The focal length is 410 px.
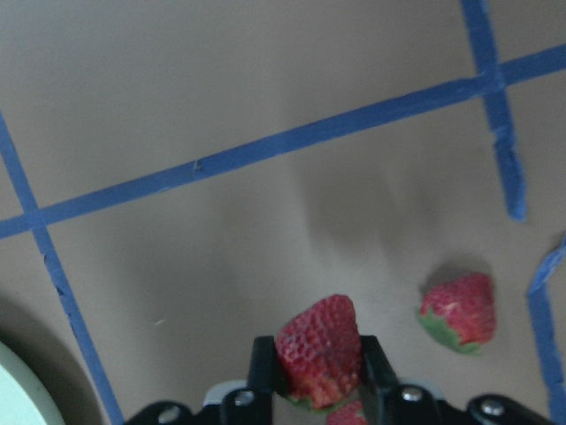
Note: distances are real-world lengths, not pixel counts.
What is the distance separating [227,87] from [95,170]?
0.083 metres

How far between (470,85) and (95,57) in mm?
175

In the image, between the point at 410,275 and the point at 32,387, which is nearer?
the point at 410,275

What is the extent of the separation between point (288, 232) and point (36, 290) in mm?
151

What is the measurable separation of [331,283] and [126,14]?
0.162 meters

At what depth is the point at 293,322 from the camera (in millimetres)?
148

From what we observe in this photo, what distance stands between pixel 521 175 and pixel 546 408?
0.117 meters

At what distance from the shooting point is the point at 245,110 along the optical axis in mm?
193

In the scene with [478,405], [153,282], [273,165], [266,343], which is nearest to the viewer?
[478,405]

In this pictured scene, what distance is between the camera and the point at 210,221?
0.208 m

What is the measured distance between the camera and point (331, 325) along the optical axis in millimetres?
140

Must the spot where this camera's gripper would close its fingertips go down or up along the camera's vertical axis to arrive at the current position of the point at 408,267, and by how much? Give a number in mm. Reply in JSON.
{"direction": "up", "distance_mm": 32}

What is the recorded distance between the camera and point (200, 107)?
19.7 cm

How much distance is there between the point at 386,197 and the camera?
0.191 metres

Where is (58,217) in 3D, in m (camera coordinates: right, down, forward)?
(-0.122, 0.002, 0.222)

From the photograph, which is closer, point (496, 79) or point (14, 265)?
point (496, 79)

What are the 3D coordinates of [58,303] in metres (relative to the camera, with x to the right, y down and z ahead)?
(-0.128, 0.051, 0.233)

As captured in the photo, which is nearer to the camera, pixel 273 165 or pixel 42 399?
pixel 273 165

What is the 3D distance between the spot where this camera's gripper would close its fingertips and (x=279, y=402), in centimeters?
7.7

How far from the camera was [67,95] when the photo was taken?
20.7 centimetres

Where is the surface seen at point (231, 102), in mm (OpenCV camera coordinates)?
(-25, -53, 194)

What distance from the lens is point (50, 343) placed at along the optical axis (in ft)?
0.788

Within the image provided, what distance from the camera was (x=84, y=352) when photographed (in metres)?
0.238

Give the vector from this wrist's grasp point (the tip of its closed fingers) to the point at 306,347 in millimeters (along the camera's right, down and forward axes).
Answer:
(-5, -14, -26)

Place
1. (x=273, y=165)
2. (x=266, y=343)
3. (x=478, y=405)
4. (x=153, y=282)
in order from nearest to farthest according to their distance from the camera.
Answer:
(x=478, y=405), (x=266, y=343), (x=273, y=165), (x=153, y=282)

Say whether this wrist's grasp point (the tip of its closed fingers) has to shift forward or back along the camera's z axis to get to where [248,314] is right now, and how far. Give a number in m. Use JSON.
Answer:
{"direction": "forward", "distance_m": 0.055}

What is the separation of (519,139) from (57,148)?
0.223 meters
